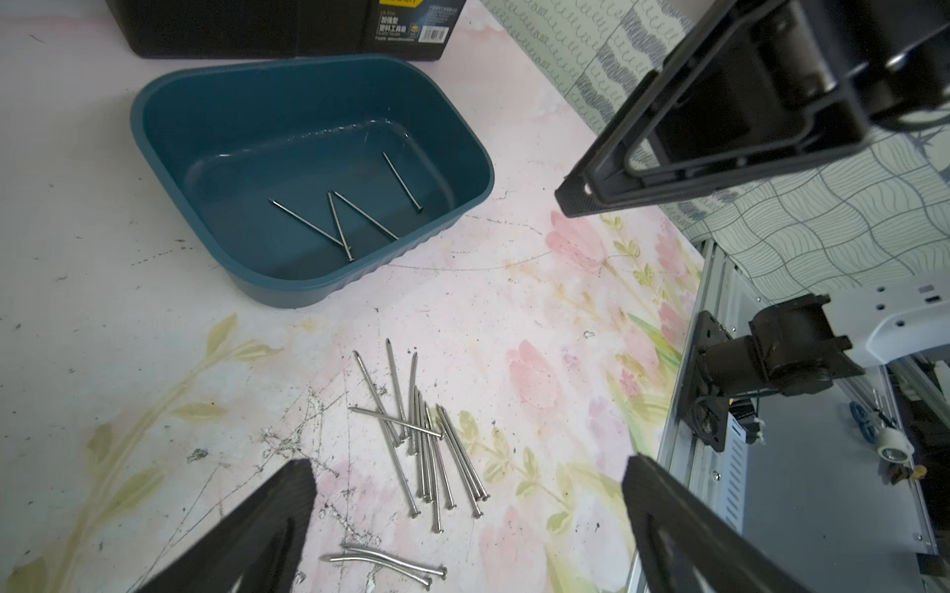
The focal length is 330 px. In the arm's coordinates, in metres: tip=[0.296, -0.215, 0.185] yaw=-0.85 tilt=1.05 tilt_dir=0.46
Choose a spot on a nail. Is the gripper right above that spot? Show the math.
Nail: pixel (384, 153)
Where the gripper would land: (365, 488)
Gap right in the image ≈ -0.027 m, after correcting for the viewing angle (in raw pixels, the point is right of the landing spot)
Gap up in the image ≈ 0.286 m
Image right, in the arm's axes = (cos(yaw), sin(yaw)) = (cos(-0.85), sin(-0.85)) = (0.660, -0.751)
Image up, in the arm's axes = (-sin(yaw), cos(yaw)) = (0.751, 0.660)
Move = gap right × image right + gap up × image up = -0.027 × (0.660, -0.751) + 0.286 × (0.751, 0.660) = (0.197, 0.209) m
Goal = tip + move = (0.296, -0.215) + (0.197, 0.209) = (0.493, -0.006) m
Length of the move = √(0.197² + 0.209²) = 0.287 m
Lined up (within 0.02 m)? 0.287 ≥ 0.02, so no
